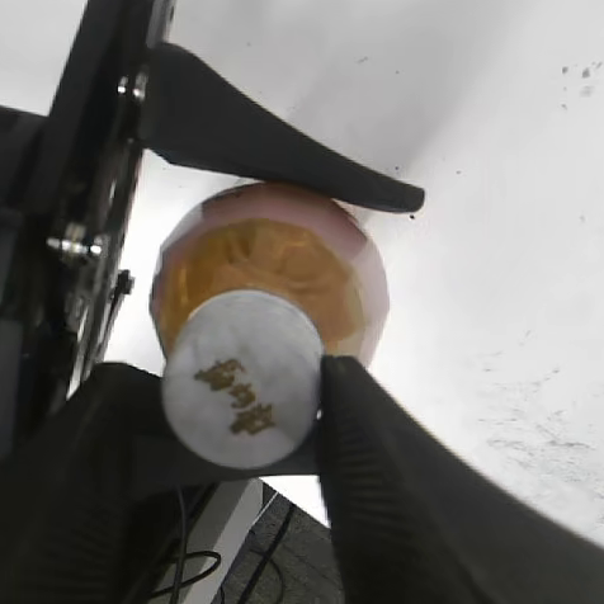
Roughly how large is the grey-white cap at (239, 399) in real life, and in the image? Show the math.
True size: about 3.4 cm
Opposite edges: (234, 467), (249, 290)
Apparent size = sqrt((249 - 234)^2 + (467 - 290)^2) = 178 px
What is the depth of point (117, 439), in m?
0.107
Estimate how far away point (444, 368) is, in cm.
32.3
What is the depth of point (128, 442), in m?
0.118
